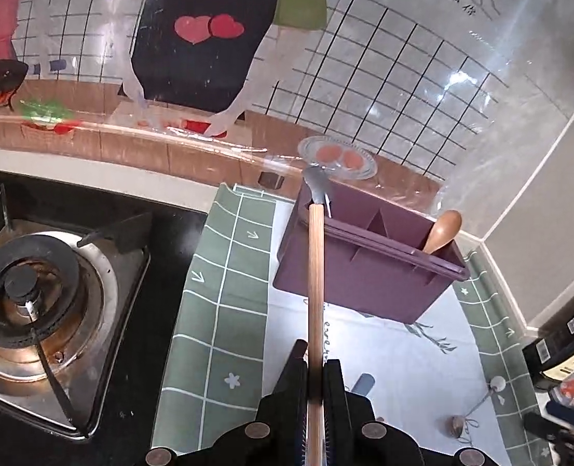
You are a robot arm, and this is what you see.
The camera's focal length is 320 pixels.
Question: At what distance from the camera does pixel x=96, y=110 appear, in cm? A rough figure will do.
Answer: The camera is 38 centimetres from pixel x=96, y=110.

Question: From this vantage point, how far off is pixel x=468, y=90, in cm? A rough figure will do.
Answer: Estimated at 36 centimetres.

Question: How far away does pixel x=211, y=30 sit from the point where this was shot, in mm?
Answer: It's 328 millimetres away.

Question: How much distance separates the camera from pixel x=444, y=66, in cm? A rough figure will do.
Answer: That's 34 centimetres.

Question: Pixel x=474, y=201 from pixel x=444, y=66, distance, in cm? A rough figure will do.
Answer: The distance is about 24 centimetres.

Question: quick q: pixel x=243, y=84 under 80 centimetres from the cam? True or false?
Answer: True

